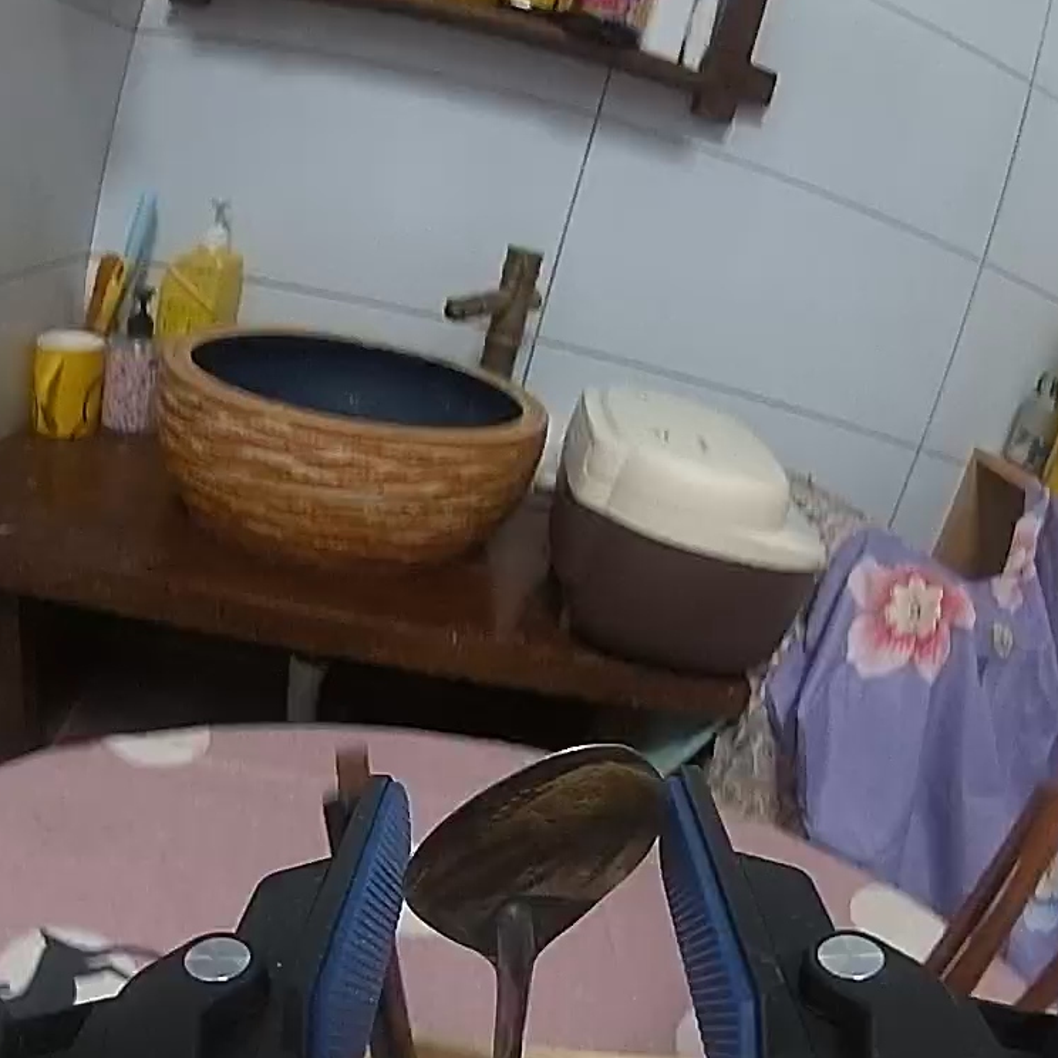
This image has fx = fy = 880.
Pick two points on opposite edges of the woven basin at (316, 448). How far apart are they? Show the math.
True size ~ 33.4 cm
Opposite edges: (161, 420), (526, 486)
Size in the image = sqrt((526 - 161)**2 + (486 - 420)**2) = 371 px
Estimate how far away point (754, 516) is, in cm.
68.5
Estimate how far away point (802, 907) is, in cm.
9.0
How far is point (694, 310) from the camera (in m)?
1.09
